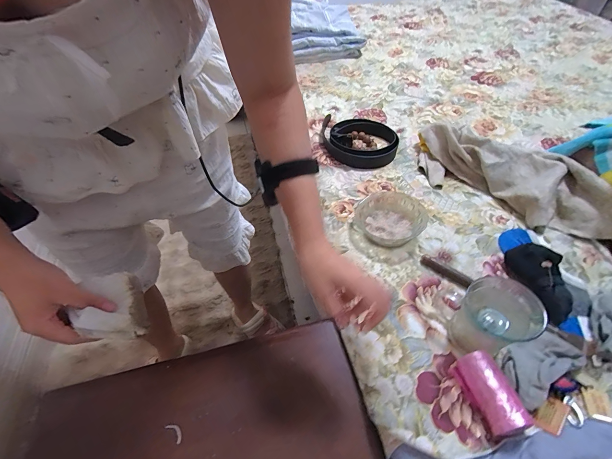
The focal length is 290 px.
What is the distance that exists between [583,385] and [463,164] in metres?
0.44

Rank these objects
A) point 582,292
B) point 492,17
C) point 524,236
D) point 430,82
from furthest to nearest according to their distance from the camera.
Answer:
1. point 492,17
2. point 430,82
3. point 524,236
4. point 582,292

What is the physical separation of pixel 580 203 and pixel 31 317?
875 millimetres

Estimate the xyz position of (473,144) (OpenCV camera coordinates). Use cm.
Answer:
(36.3, -18.5, 63.9)

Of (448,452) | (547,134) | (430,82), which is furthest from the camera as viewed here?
(430,82)

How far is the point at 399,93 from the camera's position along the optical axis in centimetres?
95.1

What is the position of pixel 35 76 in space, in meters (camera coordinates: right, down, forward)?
(-0.208, -0.118, 0.226)

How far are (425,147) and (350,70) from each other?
0.52m

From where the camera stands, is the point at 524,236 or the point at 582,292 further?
the point at 524,236

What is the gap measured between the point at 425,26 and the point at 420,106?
0.66 meters

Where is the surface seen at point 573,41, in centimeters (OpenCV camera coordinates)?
(97.7, -68.8, 107.5)

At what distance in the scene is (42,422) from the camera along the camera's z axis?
0.41 metres

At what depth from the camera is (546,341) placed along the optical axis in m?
0.42

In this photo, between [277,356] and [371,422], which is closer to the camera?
[371,422]

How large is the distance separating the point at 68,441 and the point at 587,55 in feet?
5.71

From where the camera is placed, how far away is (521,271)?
489 mm

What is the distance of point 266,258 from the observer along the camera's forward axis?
1149mm

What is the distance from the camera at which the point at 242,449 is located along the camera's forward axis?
40.5 cm

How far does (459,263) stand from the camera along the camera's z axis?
0.52 meters

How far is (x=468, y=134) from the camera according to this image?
654mm

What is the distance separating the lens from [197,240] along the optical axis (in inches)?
25.28

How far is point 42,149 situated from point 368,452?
0.57 metres

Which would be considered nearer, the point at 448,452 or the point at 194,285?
the point at 448,452
